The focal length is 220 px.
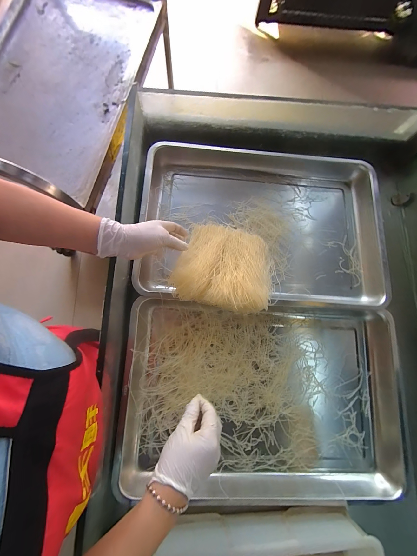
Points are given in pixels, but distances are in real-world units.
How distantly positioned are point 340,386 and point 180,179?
649 millimetres

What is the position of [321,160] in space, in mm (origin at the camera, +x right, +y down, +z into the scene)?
(301, -314, 576)

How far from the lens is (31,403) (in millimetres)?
181

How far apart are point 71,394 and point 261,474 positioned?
17.85 inches

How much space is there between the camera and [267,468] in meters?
0.465

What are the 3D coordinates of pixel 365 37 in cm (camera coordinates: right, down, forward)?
(129.5, -198.1, 178.3)

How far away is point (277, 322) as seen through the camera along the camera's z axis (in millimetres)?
524

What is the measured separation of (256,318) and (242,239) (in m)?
0.190

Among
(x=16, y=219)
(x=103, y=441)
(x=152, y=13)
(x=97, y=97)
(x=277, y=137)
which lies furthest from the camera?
(x=152, y=13)

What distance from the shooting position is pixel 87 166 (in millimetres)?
594

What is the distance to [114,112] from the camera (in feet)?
2.152

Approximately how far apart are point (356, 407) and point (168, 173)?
73.8cm

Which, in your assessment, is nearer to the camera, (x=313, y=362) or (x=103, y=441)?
(x=103, y=441)

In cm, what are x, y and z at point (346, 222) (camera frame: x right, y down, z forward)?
(37.3, -15.0, 58.5)

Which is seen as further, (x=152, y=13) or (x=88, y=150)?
(x=152, y=13)

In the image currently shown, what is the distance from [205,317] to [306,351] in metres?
0.254

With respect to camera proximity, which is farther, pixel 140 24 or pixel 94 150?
pixel 140 24

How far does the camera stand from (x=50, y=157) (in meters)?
0.619

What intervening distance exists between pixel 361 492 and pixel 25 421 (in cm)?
61.3

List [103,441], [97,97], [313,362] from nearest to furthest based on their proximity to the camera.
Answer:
[103,441], [313,362], [97,97]

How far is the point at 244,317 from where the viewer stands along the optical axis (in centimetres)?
51.6

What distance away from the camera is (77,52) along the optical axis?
2.217 ft

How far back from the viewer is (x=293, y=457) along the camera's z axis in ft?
1.556
